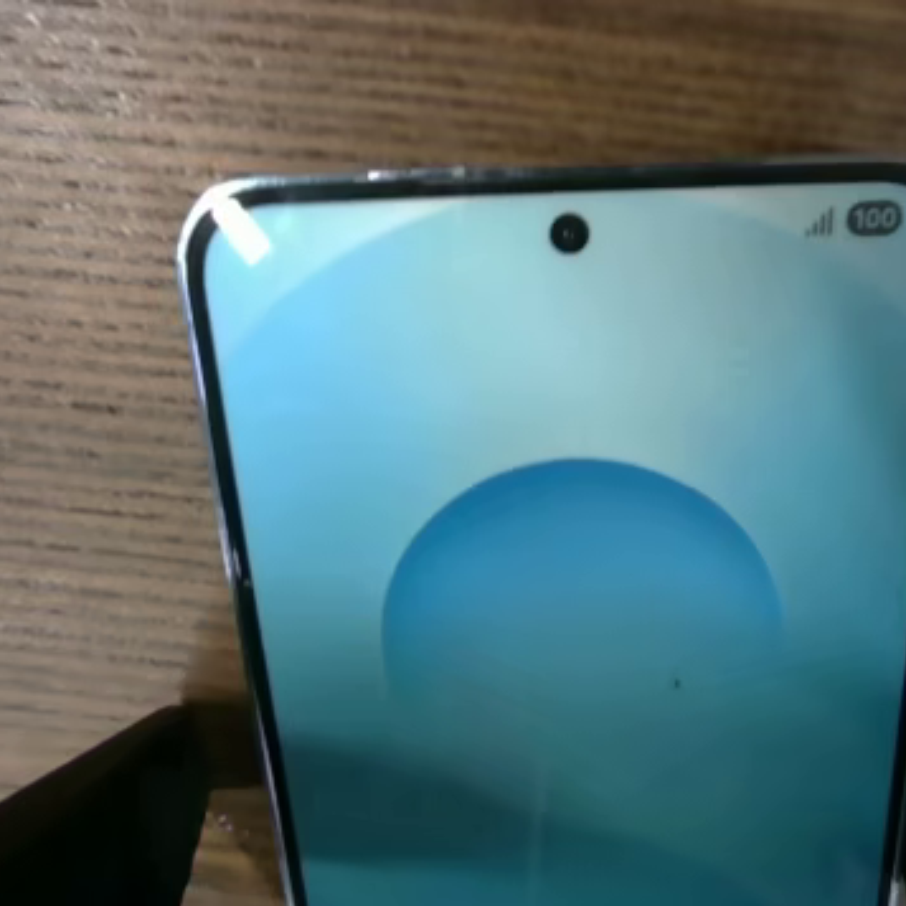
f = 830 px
camera view, up or down, to get the fingers pointed at the phone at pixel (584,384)
Reply in plain English.
Should be up.

Tell me the sideways offset of the phone relative to the end effector. Reply in plain English.
I'd say 0.4 centimetres to the right.

